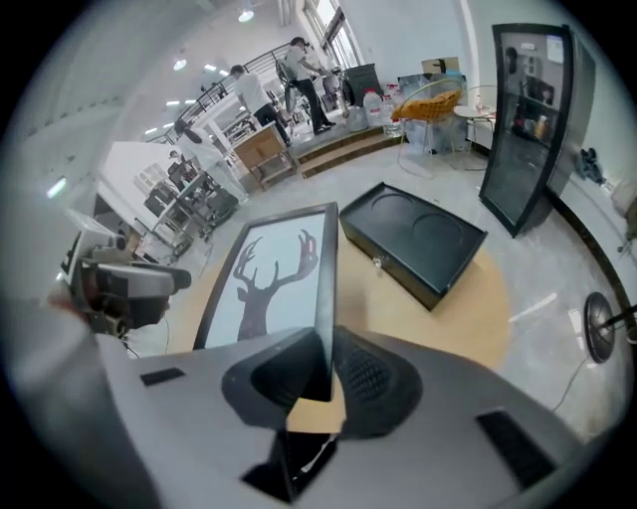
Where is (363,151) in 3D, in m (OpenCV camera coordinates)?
(0.476, -1.244, 1.614)

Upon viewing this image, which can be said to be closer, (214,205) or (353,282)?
(353,282)

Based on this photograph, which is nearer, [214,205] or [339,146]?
[339,146]

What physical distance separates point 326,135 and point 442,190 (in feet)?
6.392

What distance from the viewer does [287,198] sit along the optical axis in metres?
1.665

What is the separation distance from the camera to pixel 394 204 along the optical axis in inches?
10.69

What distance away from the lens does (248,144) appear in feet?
5.033

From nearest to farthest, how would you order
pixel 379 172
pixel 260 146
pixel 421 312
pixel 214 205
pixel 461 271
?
pixel 461 271
pixel 421 312
pixel 379 172
pixel 260 146
pixel 214 205

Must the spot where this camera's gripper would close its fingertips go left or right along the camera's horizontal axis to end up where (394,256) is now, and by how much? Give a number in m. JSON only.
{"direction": "right", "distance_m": 0.112}

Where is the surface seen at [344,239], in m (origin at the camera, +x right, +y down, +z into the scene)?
(0.048, -0.032, 0.358)

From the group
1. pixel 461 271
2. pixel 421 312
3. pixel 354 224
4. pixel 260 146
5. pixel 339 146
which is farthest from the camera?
pixel 339 146

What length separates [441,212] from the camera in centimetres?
21.8

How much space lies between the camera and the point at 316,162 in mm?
1762

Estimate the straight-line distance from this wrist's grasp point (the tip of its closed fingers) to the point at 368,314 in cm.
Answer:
17.3

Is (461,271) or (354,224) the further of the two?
(354,224)

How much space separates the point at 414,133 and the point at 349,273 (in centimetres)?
196.7

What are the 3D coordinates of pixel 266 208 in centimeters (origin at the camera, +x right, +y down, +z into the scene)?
(-72.1, -54.2, 172.8)

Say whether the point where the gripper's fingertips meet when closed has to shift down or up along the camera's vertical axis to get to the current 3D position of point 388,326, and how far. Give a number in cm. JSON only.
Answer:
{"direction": "down", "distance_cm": 7.1}

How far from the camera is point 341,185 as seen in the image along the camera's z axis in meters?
1.398

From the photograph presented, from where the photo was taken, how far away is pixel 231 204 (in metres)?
2.197

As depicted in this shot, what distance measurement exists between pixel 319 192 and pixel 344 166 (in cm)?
52.2

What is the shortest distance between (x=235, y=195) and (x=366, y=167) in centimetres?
192.8

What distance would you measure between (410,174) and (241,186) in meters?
2.290

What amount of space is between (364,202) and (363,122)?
224.8 cm

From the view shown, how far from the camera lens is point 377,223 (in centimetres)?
26.3

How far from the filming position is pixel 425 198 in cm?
92.2

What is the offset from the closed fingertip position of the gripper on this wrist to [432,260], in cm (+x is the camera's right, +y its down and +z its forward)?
(15.9, -4.1, 7.9)
